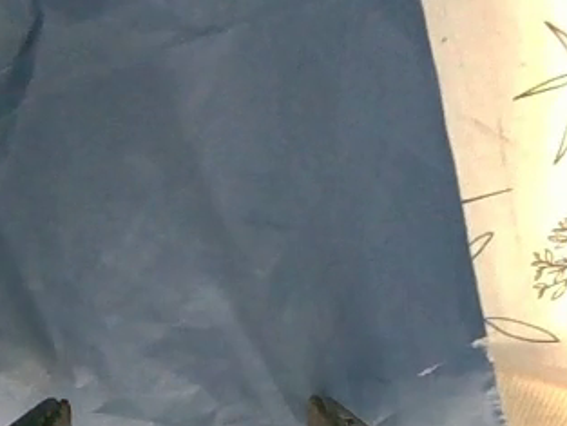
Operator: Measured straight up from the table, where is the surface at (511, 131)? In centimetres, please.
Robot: about 0.0 cm
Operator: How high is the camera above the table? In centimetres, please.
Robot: about 13.5 cm
